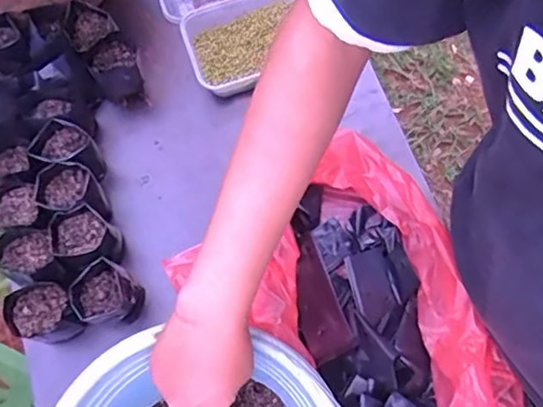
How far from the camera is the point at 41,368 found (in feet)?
2.414

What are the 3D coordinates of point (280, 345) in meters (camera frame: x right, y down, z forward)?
(0.007, 0.121, 0.503)

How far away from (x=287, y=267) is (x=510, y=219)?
0.212m

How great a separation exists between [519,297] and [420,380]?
0.722 ft

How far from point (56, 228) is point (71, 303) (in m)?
0.084

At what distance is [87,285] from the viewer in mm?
635

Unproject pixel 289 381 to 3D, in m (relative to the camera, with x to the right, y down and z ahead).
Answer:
(0.016, 0.152, 0.505)

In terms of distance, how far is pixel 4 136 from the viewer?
693mm

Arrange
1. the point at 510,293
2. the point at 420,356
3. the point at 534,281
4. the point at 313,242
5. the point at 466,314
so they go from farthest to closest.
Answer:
1. the point at 313,242
2. the point at 420,356
3. the point at 466,314
4. the point at 510,293
5. the point at 534,281

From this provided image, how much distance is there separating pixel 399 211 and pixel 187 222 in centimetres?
25.2

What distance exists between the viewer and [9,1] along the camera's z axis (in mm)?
721

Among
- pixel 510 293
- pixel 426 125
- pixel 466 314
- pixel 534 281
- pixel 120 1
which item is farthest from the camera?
pixel 426 125

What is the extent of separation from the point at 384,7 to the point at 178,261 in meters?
0.375

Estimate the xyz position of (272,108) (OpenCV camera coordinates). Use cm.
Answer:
(0.1, -6.8, 42.5)

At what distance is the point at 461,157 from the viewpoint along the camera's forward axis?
1.479 meters

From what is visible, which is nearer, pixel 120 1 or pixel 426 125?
pixel 120 1

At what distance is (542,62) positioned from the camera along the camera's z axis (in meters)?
0.286

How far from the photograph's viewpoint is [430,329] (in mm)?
580

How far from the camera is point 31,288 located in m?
0.636

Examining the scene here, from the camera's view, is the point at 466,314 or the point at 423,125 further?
the point at 423,125

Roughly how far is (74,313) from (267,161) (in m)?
0.324

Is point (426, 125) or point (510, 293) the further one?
point (426, 125)

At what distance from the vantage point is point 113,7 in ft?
2.691
